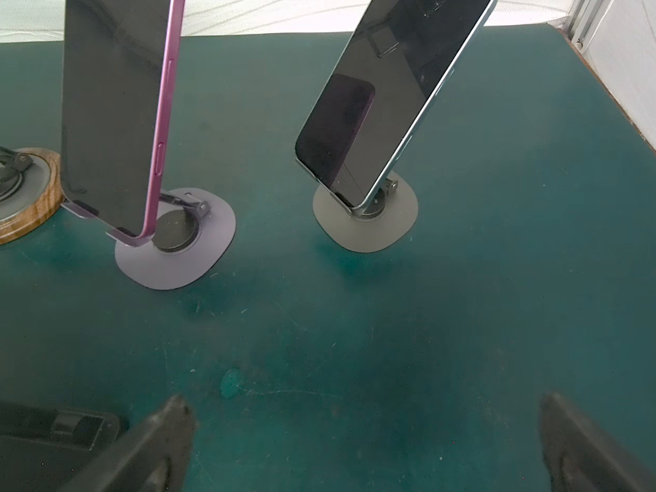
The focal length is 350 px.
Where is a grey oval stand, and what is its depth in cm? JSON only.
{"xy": [361, 233], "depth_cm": 27.7}
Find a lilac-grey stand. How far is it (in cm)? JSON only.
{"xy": [165, 262], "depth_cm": 25.8}
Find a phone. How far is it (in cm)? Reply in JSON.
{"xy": [430, 7], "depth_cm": 20.2}
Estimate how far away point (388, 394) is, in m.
0.214
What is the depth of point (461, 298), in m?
0.250
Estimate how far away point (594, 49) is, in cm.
49.6
